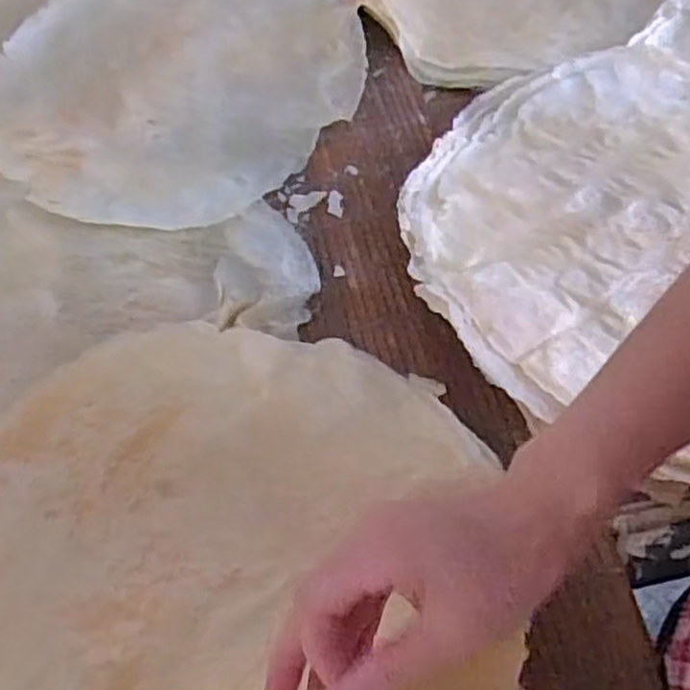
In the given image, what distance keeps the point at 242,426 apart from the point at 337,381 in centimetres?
6.7

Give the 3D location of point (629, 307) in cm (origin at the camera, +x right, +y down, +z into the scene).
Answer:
(19.3, -2.5, 51.4)

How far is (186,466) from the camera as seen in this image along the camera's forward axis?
460 millimetres

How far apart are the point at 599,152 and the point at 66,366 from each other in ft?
1.410

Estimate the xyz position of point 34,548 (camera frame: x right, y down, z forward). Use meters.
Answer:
(-0.181, 0.118, 0.432)

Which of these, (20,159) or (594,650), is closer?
(594,650)

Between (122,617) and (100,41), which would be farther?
(100,41)

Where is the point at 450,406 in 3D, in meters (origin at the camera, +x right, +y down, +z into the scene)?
(0.066, 0.039, 0.471)

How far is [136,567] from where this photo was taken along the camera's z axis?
0.426 m

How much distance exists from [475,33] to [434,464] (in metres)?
0.445

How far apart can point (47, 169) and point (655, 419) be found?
1.618 feet

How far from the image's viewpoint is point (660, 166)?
57.9 centimetres

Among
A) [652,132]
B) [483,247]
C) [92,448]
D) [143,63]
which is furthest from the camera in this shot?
[143,63]

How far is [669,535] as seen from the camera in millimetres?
435

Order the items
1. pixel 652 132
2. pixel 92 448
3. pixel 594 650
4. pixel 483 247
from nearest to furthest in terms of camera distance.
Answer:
pixel 594 650 → pixel 92 448 → pixel 483 247 → pixel 652 132

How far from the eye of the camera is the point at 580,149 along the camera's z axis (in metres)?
0.602

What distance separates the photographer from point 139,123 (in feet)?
2.114

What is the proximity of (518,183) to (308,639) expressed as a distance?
1.352ft

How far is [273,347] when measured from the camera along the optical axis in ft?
1.654

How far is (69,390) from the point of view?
19.26 inches

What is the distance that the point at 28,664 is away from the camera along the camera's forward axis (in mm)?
392

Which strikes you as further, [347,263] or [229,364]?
[347,263]

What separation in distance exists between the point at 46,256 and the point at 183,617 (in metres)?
0.297
